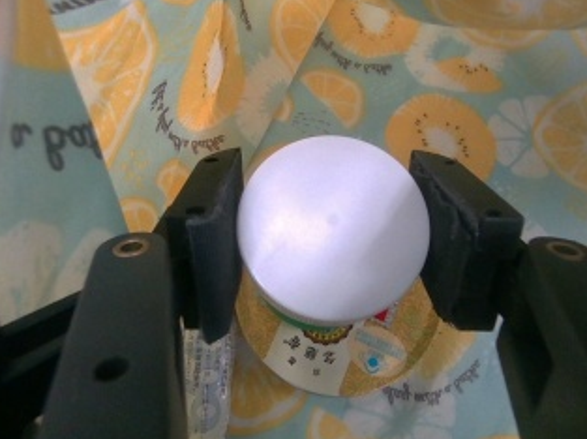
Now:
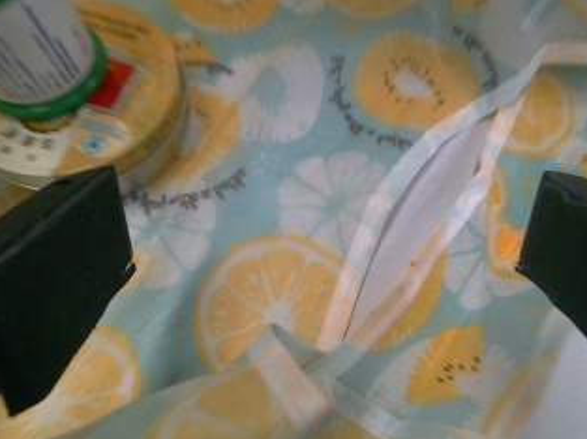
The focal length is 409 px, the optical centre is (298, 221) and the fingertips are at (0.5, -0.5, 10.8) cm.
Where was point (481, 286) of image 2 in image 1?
out of view
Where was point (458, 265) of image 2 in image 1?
out of view
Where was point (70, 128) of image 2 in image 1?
[348, 340]
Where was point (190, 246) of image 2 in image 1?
out of view
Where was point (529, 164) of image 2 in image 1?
out of view
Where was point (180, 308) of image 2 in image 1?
out of view
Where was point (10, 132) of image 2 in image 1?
[294, 341]
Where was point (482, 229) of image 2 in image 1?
out of view
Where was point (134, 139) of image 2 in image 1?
[408, 358]
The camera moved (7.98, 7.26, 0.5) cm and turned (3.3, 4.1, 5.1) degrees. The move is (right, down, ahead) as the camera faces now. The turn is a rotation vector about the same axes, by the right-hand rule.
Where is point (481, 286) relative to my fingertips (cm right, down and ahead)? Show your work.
Same point in image 1: out of view, so can't triangulate
Depth ≈ 13.3 cm
Right of the camera = (x − centre x) × depth ÷ focal length = (481 − 298) × 13.3 ÷ 409 = 6.0 cm
Down from the camera = (y − centre y) × depth ÷ focal length = (286 − 221) × 13.3 ÷ 409 = 2.1 cm
From the fingertips = (right, down, depth) − fingertips = (6.0, 2.1, 13.3) − (0.5, -0.5, 10.8) = (5.5, 2.6, 2.5) cm
Between the fingers? no
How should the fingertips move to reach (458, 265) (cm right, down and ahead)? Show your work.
Same point in image 1: out of view, so can't triangulate
Depth ≈ 13.6 cm
Right of the camera = (x − centre x) × depth ÷ focal length = (458 − 298) × 13.6 ÷ 409 = 5.3 cm
Down from the camera = (y − centre y) × depth ÷ focal length = (265 − 221) × 13.6 ÷ 409 = 1.5 cm
From the fingertips = (right, down, depth) − fingertips = (5.3, 1.5, 13.6) − (0.5, -0.5, 10.8) = (4.8, 2.0, 2.8) cm
Between the fingers? no
